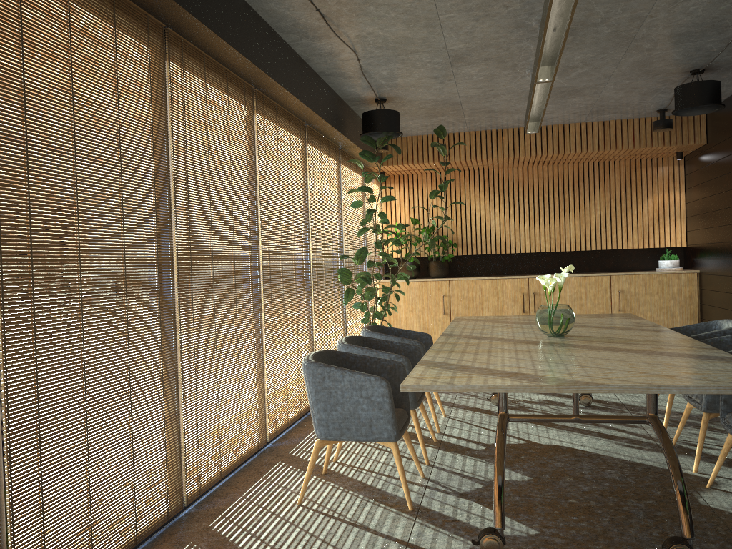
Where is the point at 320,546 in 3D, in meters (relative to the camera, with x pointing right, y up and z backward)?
(-0.25, -1.49, -3.47)

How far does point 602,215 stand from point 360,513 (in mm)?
7844

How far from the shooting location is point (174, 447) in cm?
392

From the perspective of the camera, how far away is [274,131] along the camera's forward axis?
5.85 metres

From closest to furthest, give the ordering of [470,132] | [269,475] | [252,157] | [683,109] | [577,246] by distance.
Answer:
[269,475] → [252,157] → [683,109] → [470,132] → [577,246]

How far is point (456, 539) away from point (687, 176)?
838cm

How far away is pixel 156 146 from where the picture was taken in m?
3.83

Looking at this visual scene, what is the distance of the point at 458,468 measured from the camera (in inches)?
185

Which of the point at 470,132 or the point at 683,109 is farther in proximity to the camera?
the point at 470,132

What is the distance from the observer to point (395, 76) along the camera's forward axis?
21.7 ft

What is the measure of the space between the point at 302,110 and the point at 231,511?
3.81 meters

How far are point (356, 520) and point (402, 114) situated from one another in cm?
581

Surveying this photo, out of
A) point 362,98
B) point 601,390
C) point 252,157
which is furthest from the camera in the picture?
point 362,98

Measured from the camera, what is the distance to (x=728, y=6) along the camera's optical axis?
16.6ft

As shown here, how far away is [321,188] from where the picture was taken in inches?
289

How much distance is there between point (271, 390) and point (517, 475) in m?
2.22

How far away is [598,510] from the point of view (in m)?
3.83

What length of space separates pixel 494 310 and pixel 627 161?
3.22m

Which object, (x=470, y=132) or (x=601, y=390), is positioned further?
(x=470, y=132)

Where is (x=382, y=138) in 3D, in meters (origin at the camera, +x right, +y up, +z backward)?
(0.20, 1.61, -7.51)

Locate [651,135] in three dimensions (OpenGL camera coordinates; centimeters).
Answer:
(410, 200, -911)

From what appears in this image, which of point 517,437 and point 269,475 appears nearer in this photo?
point 269,475

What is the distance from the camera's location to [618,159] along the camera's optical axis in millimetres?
10018
